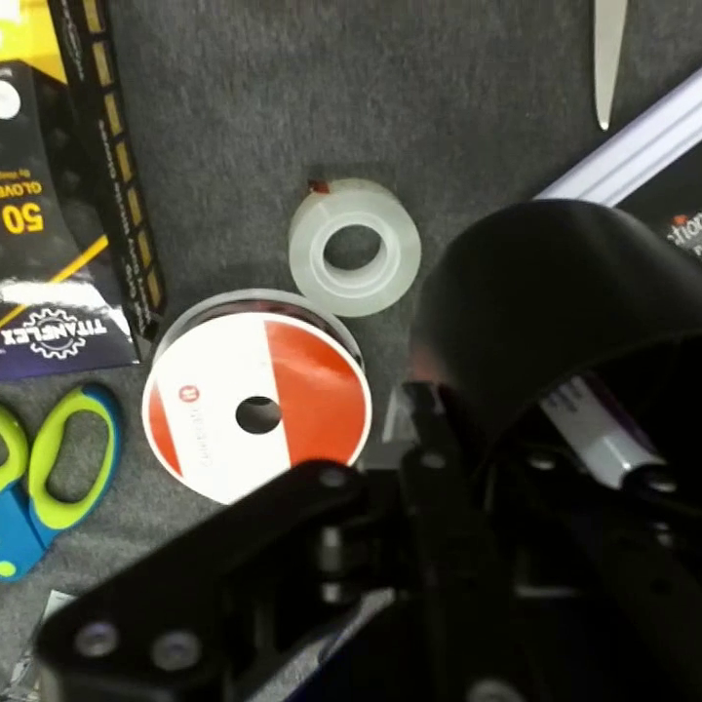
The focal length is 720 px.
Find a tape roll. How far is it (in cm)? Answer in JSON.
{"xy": [354, 203], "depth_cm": 28.8}
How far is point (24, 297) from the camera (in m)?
0.25
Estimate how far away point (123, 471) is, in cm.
36.5
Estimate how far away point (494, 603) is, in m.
0.08
